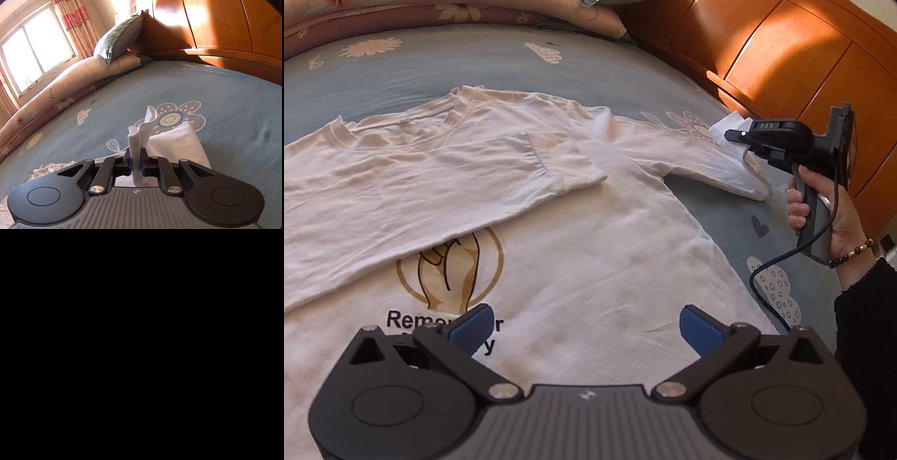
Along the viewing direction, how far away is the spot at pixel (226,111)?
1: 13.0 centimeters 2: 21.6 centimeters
2: 21.6 centimeters
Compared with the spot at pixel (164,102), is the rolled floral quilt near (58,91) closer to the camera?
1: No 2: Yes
1: No
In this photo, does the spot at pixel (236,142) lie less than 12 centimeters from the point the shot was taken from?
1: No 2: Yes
1: No
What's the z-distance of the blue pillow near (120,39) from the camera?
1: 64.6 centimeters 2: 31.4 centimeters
1: 64.6 centimeters
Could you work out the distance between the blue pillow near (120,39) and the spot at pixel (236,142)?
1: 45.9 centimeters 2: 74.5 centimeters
2: 74.5 centimeters
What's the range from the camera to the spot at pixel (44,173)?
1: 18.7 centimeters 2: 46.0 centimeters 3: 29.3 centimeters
3: 29.3 centimeters
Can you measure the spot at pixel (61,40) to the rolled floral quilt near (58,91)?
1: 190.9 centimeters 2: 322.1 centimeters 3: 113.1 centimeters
1: 190.9 centimeters
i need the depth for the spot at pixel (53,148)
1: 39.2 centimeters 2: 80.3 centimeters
1: 39.2 centimeters
